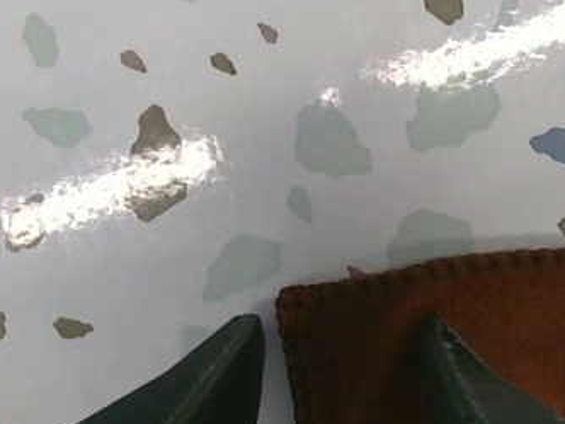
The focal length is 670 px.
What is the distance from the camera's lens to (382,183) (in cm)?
14.6

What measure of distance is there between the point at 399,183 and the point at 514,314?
1.55 inches

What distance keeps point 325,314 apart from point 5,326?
0.243 ft

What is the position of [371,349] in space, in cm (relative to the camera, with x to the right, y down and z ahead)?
(2.0, 3.1, 15.0)

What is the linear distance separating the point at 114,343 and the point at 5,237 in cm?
3.4

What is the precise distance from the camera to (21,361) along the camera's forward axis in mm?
162

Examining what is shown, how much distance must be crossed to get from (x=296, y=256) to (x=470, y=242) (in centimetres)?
3.9

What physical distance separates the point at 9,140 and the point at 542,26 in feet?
0.393

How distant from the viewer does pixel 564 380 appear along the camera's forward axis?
0.470 ft

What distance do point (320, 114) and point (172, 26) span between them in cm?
3.7

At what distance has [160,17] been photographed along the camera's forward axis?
14.9cm

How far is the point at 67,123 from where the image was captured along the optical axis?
15.4 cm

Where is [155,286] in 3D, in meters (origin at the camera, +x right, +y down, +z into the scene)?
(-0.028, 0.017, 0.156)

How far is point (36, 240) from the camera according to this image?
0.158m

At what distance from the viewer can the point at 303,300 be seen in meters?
0.150

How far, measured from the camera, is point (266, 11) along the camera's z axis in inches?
5.73

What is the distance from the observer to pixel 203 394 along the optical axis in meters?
0.100

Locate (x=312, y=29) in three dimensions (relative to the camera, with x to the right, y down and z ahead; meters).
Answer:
(0.007, -0.039, 0.145)
